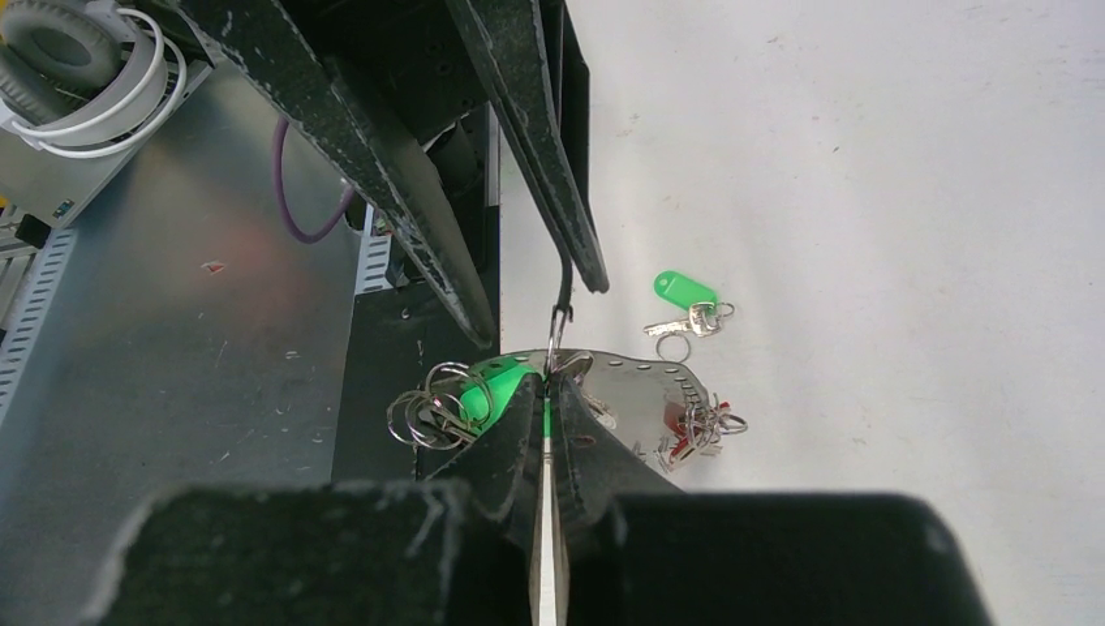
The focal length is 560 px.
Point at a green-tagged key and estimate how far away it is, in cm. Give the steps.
Position in the image: (680, 290)
Opposite edges: (655, 278), (702, 302)
Span in the image = sqrt((702 - 655)**2 + (302 - 278)**2) = 53 px
Actual span ~ 3.8 cm
Distance = focal length * actual span / span in the image = 560 * 3.8 / 53 = 40.2 cm
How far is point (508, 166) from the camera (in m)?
0.498
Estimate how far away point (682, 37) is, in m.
0.523
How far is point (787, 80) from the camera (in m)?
0.475
